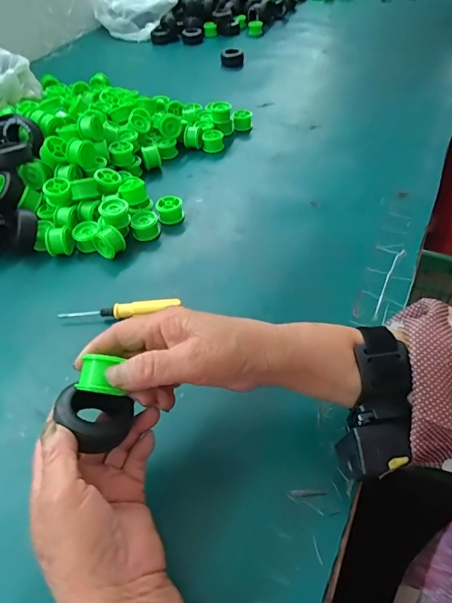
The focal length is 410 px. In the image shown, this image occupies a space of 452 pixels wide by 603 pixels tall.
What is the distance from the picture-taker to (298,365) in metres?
0.27

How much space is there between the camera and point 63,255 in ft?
1.60

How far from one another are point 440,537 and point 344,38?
992 millimetres

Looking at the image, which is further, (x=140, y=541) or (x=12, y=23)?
(x=12, y=23)

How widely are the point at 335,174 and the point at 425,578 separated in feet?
1.58

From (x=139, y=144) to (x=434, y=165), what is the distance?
43.4 cm

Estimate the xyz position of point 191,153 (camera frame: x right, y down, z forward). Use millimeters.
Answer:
(-54, -230, 645)

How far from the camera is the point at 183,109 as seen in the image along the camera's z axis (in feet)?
2.23

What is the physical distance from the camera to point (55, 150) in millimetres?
522

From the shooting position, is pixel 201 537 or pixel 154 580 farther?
pixel 201 537

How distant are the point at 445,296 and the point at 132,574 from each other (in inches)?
36.53

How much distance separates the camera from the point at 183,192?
57.8 cm

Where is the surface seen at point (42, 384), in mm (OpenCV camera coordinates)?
(-167, 75, 375)

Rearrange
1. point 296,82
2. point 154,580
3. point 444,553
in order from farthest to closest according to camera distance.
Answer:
point 296,82, point 444,553, point 154,580

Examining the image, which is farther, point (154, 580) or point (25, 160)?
point (25, 160)

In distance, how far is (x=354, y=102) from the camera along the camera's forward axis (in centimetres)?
73.9

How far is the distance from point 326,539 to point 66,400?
0.20 meters

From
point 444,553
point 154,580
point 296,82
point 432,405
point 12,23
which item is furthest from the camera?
point 12,23

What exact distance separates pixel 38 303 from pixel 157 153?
28.7 centimetres

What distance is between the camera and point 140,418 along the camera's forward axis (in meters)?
0.28

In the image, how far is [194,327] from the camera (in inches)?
10.27

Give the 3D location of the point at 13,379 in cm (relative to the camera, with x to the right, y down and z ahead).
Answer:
(-19.5, 7.1, 37.9)

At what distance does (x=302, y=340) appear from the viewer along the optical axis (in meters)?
0.27
